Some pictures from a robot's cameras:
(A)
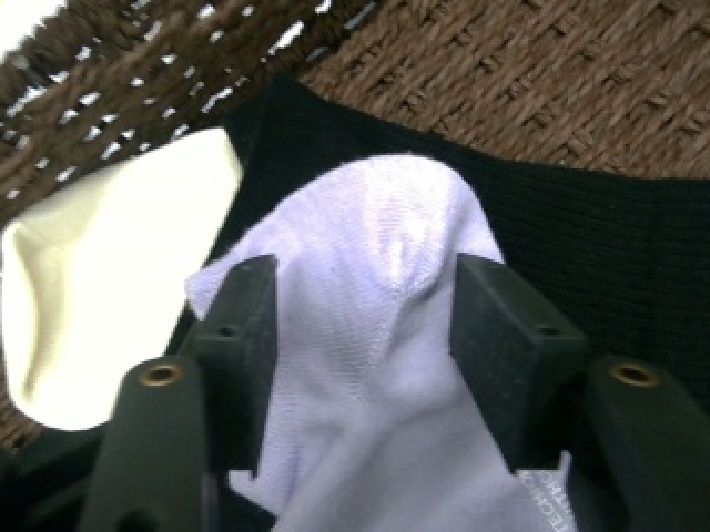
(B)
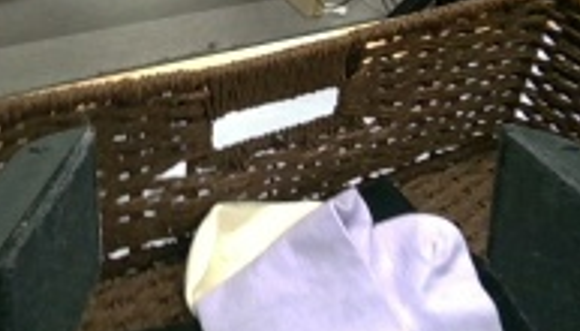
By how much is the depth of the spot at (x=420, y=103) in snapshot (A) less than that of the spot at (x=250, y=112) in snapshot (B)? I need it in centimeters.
20.1 cm
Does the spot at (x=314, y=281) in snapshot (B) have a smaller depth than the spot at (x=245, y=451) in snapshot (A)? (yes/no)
no
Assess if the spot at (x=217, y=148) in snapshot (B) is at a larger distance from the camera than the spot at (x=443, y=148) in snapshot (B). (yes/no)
no
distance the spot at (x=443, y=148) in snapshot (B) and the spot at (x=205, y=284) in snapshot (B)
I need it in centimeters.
about 19.1 cm
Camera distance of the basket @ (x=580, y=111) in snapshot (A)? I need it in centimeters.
about 14.9 cm
